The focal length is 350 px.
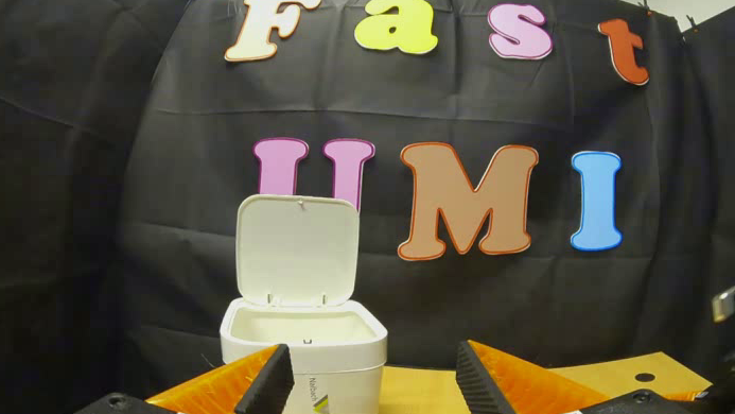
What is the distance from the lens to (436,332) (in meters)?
0.78

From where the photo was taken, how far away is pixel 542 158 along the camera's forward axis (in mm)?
721

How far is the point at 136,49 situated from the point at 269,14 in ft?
1.42

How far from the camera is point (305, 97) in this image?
0.81 meters

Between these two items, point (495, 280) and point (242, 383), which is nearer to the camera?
point (242, 383)

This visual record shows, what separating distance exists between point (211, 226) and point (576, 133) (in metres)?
0.97

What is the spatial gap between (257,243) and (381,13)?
0.77 metres

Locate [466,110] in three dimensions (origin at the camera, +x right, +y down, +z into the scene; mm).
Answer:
(238, -261, 753)

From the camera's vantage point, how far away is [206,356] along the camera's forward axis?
0.80 metres

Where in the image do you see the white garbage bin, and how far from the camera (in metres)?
[320,396], 0.336 metres

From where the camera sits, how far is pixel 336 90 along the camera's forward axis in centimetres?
79.8

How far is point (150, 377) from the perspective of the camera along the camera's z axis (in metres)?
0.76

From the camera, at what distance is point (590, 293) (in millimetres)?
687

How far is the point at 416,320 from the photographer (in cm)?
78.8

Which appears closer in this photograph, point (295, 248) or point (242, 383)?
point (242, 383)

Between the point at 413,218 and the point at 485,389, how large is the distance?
2.204ft

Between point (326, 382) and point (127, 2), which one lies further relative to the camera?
point (127, 2)

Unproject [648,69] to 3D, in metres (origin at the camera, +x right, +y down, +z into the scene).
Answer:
(0.775, -0.416, 0.602)
